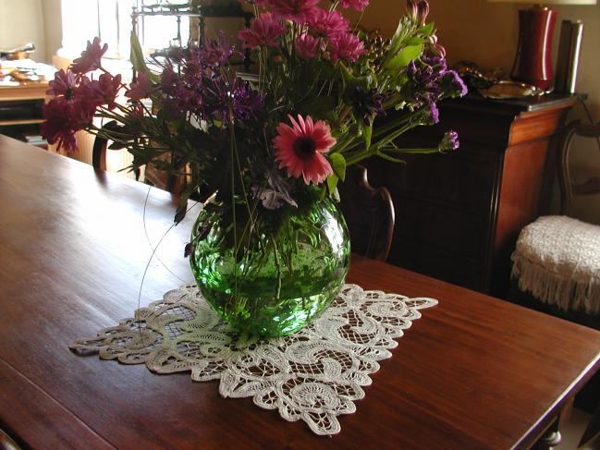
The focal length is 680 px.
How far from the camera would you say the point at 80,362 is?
95cm

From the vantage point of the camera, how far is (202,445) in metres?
0.78

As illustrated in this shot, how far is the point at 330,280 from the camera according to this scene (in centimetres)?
99

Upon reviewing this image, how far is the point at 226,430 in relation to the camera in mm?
810

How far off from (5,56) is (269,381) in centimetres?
503

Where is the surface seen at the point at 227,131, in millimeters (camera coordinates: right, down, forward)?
(-92, -119, 870)

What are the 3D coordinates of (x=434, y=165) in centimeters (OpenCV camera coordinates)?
(48, -21, 243)

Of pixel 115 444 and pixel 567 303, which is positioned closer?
pixel 115 444

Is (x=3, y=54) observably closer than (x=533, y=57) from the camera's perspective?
No

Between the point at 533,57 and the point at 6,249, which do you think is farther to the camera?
the point at 533,57

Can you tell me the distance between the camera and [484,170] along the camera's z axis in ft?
7.54

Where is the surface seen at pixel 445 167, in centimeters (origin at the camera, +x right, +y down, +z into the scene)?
(51, -20, 240)

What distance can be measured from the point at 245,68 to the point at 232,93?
2286 mm

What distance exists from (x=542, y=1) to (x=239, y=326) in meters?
1.59

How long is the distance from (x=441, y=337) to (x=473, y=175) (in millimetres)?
1381

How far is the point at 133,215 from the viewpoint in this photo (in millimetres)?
1559

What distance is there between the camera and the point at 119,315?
1.09 metres

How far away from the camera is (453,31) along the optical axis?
279cm

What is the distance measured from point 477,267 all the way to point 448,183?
1.02 ft

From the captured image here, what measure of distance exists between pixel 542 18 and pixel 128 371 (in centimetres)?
200

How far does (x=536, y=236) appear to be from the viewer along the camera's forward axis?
7.30 feet

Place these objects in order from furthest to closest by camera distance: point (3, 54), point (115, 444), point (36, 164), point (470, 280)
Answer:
point (3, 54), point (470, 280), point (36, 164), point (115, 444)

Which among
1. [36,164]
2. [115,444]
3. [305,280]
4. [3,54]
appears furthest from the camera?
[3,54]
